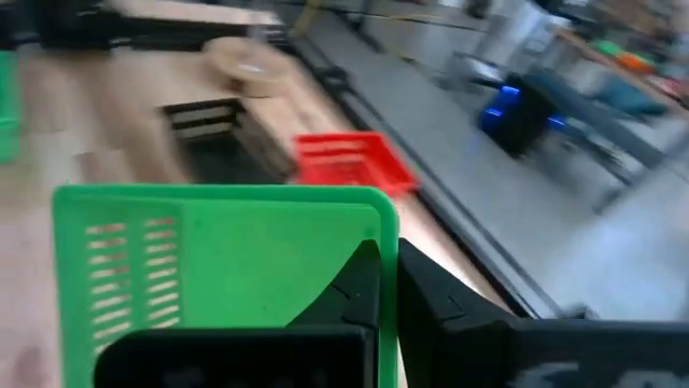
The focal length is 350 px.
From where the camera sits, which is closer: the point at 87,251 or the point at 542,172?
the point at 87,251

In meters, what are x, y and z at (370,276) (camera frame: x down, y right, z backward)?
(0.018, 0.004, -0.077)

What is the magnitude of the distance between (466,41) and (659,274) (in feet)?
9.00

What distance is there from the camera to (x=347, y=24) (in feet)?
10.71

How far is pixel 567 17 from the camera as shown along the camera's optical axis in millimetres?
2682

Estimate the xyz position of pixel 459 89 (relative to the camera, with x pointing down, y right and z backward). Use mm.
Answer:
(-954, 983, -3176)

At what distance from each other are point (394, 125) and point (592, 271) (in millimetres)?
1489

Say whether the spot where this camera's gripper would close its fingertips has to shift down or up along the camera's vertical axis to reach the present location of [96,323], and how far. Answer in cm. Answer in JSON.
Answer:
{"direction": "down", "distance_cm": 3.1}

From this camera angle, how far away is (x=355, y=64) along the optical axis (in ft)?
9.05

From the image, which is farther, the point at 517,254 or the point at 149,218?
the point at 517,254

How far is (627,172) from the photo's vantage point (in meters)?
2.68

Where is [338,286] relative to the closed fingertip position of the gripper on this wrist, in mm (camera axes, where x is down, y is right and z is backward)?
(0, -13, 36)

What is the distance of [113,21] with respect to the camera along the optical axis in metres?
0.53

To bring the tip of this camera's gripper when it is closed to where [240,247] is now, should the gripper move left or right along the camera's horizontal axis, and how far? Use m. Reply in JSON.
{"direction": "left", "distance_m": 0.055}

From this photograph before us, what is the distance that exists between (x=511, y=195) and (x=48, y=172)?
2.37 m

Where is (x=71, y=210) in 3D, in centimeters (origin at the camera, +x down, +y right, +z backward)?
(0.6, -10.0, -12.4)

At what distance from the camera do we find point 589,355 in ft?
0.12

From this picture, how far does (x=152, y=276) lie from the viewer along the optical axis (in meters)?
0.14

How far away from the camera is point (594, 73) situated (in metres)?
2.73

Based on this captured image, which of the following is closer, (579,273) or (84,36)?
(84,36)

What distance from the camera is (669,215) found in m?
2.94

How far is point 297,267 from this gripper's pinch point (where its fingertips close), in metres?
0.04

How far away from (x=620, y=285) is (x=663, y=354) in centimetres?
260.8

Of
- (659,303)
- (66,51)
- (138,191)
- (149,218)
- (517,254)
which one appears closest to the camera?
(138,191)

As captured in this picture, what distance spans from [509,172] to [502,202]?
380 mm

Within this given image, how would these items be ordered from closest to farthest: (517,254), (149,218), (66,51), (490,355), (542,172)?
(490,355) → (149,218) → (66,51) → (517,254) → (542,172)

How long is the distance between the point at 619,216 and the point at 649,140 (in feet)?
1.94
